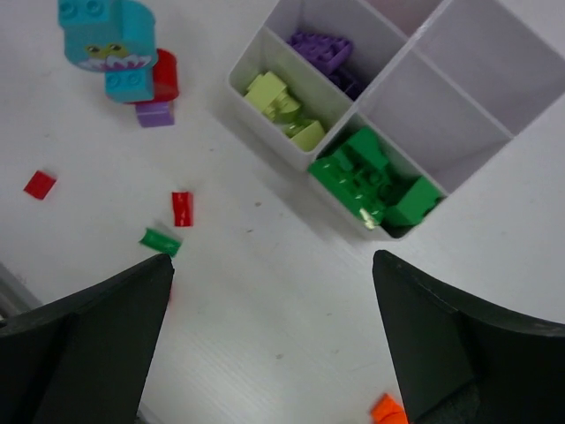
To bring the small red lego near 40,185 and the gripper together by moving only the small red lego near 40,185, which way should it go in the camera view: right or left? Right
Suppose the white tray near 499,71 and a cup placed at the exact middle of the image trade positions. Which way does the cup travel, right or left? Right
